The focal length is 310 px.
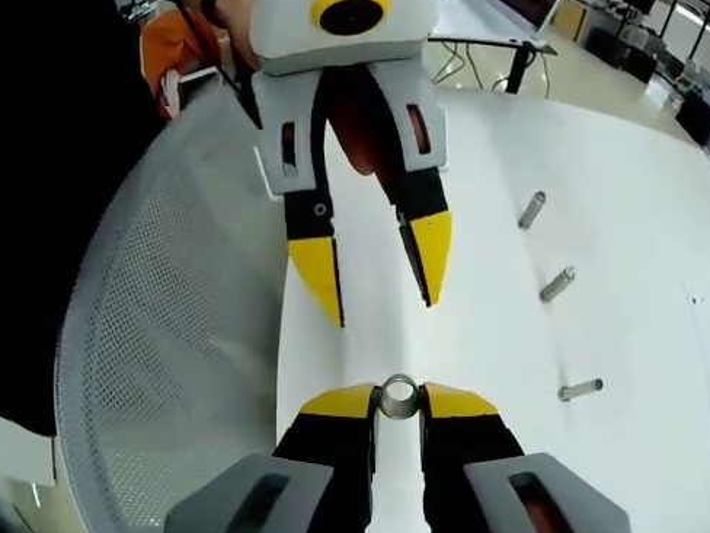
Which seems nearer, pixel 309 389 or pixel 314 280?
pixel 314 280

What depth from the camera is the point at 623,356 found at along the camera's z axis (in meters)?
0.237

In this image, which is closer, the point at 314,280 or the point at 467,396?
the point at 467,396

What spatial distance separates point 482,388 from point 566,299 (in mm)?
143

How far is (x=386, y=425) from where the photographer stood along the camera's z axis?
0.240 meters

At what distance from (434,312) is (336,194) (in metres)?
0.186

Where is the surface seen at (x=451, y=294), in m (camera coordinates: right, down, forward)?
(0.096, 0.029, 0.297)

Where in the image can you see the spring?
[399,398]

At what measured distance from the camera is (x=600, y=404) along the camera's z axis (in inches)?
8.60

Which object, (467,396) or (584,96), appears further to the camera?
(584,96)

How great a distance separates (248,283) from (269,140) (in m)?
0.212

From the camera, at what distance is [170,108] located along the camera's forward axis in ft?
3.633

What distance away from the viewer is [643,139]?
1.449 ft

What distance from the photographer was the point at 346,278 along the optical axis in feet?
1.029

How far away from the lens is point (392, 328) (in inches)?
11.21

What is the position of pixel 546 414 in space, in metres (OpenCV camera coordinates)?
(0.175, 0.144, 0.226)

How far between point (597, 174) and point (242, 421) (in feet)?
1.987

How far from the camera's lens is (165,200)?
23.3 centimetres
